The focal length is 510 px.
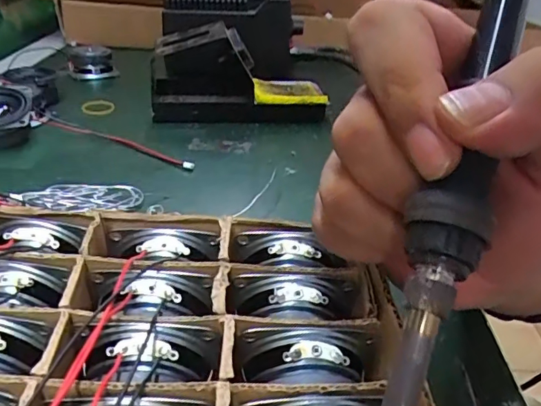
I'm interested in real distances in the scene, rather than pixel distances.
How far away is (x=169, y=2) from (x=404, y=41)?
1.516 feet

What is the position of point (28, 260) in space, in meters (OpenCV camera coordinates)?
(-0.092, 0.022, 0.192)

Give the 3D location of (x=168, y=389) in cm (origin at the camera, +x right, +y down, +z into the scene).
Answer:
(-2.9, 5.4, 14.7)

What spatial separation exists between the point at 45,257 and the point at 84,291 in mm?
19

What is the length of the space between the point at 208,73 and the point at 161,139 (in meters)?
0.104

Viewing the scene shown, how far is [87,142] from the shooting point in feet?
1.331

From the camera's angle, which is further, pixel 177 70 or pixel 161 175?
pixel 177 70

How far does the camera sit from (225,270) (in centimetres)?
19.4

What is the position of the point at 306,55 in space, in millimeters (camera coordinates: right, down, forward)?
(42, -171, 589)

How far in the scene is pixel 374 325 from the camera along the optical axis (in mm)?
175

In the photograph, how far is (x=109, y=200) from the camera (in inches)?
12.82

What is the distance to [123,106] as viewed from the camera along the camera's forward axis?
49.7 cm

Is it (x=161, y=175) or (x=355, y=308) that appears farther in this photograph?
(x=161, y=175)

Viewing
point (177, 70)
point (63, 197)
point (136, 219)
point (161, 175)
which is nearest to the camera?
point (136, 219)

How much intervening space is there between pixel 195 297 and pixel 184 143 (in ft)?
0.803

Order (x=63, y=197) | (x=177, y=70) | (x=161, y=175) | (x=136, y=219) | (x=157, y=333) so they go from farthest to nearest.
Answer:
(x=177, y=70)
(x=161, y=175)
(x=63, y=197)
(x=136, y=219)
(x=157, y=333)

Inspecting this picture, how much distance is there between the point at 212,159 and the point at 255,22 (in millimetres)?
234

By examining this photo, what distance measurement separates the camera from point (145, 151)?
408mm

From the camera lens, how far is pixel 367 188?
0.500 feet

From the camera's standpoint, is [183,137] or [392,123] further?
[183,137]

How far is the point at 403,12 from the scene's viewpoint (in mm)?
140

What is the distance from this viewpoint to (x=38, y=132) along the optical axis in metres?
0.403

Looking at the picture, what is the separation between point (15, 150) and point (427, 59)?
352 millimetres
